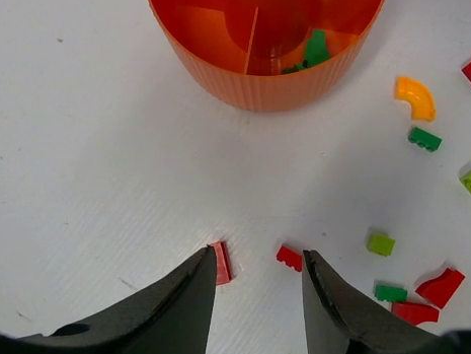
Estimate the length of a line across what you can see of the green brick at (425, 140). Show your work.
Actual size ≈ 2.4 cm
Opposite edges: (410, 133), (438, 146)
Apparent size = √((438 − 410)² + (146 − 133)²) = 31 px
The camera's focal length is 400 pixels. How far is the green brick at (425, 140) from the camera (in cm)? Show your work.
Depth = focal length × actual size ÷ apparent size = 400 × 2.4 ÷ 31 = 31.0 cm
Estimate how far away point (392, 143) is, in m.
0.322
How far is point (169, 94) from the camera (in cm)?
32.4
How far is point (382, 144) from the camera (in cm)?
32.2
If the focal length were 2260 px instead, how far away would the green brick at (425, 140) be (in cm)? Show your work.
Depth = focal length × actual size ÷ apparent size = 2260 × 2.4 ÷ 31 = 175.0 cm
